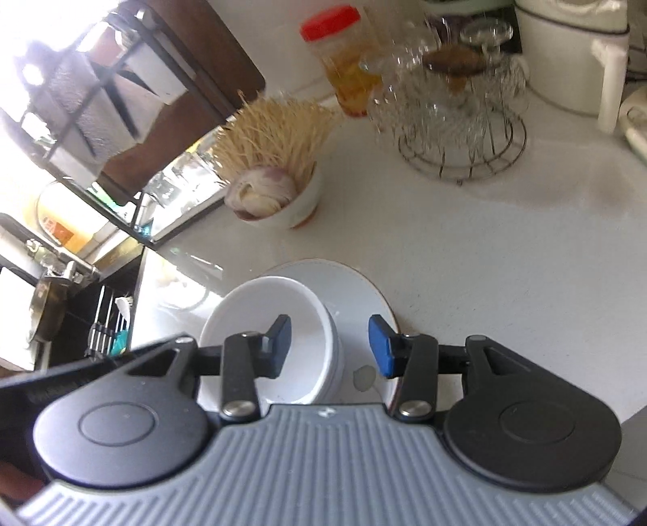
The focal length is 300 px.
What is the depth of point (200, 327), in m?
0.361
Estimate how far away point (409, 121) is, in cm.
27.5
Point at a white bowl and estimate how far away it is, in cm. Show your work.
Position in the image: (290, 216)
Opposite edges: (254, 226), (322, 186)
Apparent size = sqrt((322 - 254)^2 + (226 - 186)^2) = 79 px
Real size ≈ 8.7 cm
Distance = focal length * real size / apparent size = 300 * 8.7 / 79 = 33.0 cm
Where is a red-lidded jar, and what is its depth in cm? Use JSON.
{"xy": [335, 33], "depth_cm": 33.3}
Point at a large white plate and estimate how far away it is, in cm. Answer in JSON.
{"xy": [349, 296], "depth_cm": 24.5}
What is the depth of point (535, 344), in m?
0.191
